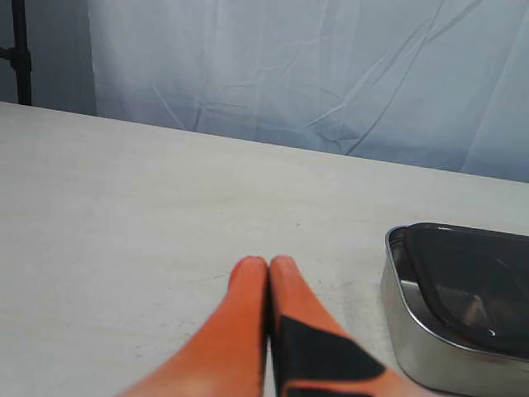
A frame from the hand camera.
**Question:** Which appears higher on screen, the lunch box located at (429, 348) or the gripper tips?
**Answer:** The gripper tips.

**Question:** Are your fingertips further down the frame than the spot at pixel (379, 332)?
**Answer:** No.

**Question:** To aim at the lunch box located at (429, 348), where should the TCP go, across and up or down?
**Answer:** Right: 12.3cm, down: 15.4cm.

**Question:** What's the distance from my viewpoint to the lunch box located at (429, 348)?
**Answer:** 30.7cm.

